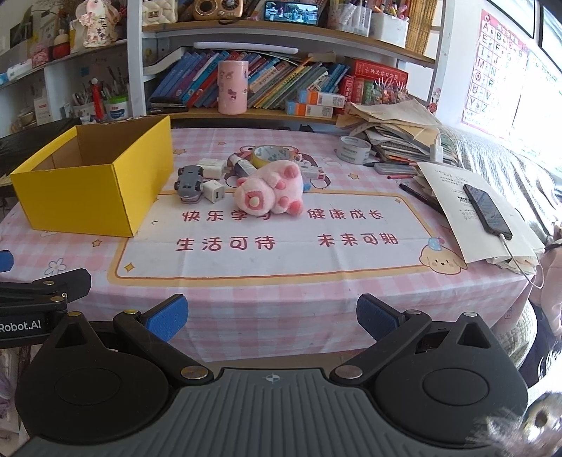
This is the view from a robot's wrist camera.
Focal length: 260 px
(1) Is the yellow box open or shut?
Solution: The yellow box is open.
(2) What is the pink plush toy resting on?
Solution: It is resting on a table covered with a pink checked cloth that has a pale panel with red Chinese characters.
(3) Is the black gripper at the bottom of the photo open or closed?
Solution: The gripper is open, with a wide gap between its fingers.
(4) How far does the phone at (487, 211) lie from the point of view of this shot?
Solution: ~386 millimetres
